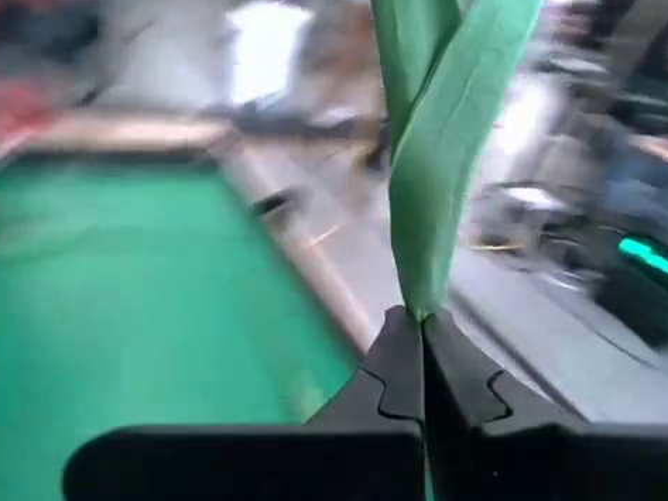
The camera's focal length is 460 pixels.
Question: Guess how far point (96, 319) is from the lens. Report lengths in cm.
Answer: ~49 centimeters.

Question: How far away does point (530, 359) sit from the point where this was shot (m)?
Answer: ~1.96 meters.

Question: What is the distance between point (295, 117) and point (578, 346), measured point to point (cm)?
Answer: ~264 centimeters.

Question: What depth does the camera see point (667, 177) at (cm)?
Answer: ~238 centimeters.

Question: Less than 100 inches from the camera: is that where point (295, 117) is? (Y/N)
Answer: N.

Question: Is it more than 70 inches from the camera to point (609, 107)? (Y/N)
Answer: Y.

